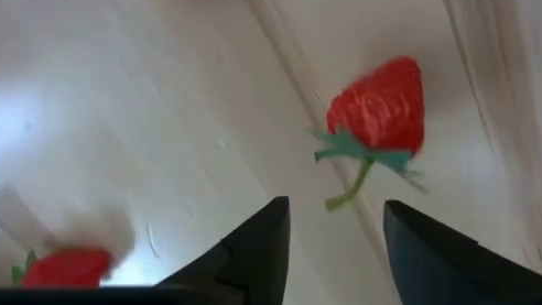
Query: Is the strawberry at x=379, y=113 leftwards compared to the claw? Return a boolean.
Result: false
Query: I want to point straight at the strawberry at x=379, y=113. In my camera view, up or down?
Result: In the camera picture, the jaws need to travel toward the strawberry at x=379, y=113 by going up.
